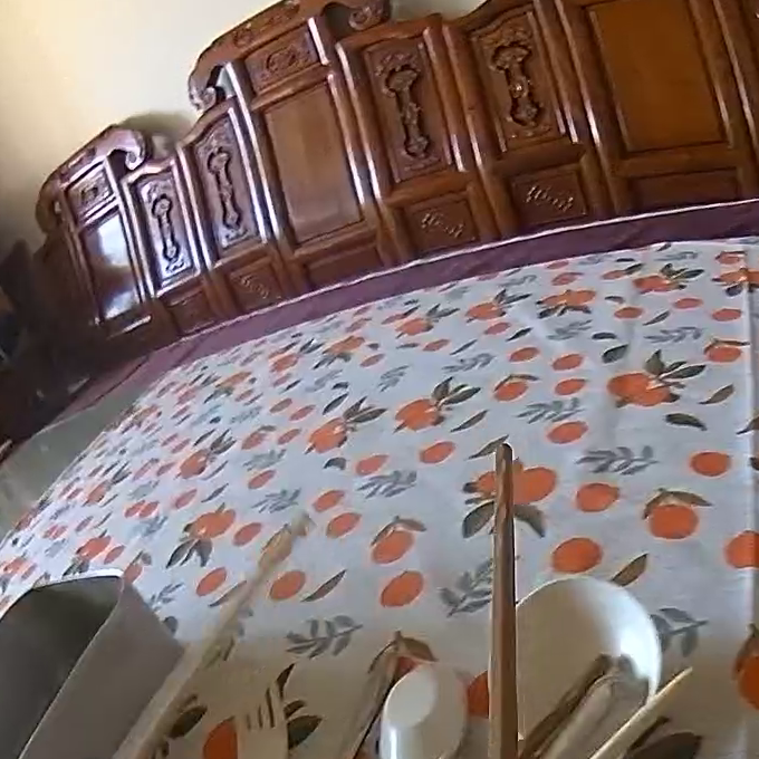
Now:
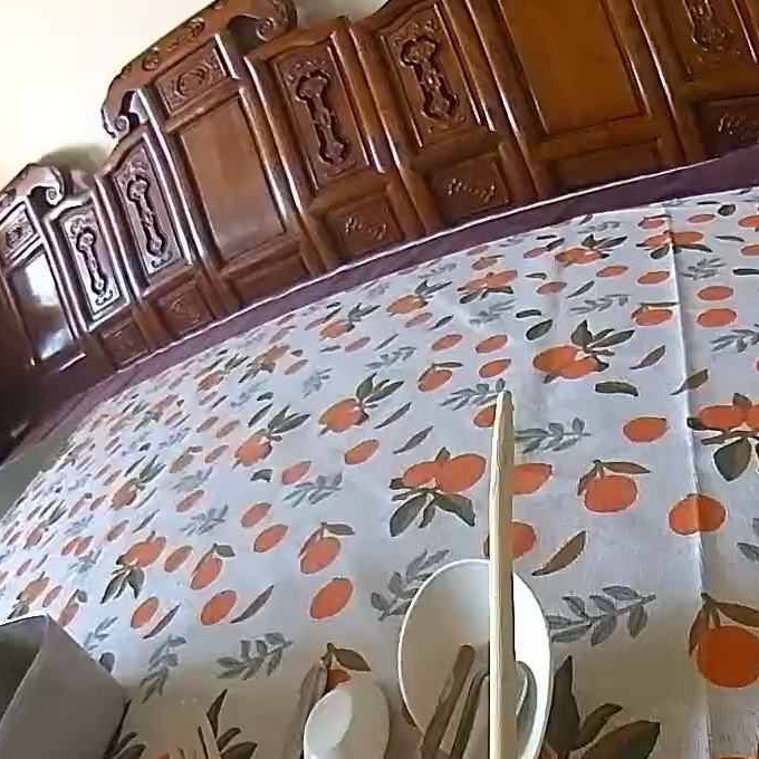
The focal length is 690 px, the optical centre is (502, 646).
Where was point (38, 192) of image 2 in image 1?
[118, 154]
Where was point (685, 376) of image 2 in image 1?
[751, 417]
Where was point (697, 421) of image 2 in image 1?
[758, 461]
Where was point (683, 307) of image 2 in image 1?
[753, 348]
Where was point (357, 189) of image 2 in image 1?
[438, 186]
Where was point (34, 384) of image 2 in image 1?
[96, 342]
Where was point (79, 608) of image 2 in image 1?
[143, 570]
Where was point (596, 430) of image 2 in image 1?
[664, 459]
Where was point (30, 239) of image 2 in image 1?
[106, 199]
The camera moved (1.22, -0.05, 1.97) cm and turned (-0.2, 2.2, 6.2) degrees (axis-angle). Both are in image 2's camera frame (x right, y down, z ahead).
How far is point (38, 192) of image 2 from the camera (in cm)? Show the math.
In image 1: (118, 154)
Lens distortion: too large to triangulate
Estimated depth ≈ 113.2 cm
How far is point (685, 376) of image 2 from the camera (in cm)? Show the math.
In image 1: (751, 417)
Lens distortion: too large to triangulate
Estimated depth ≈ 29.0 cm
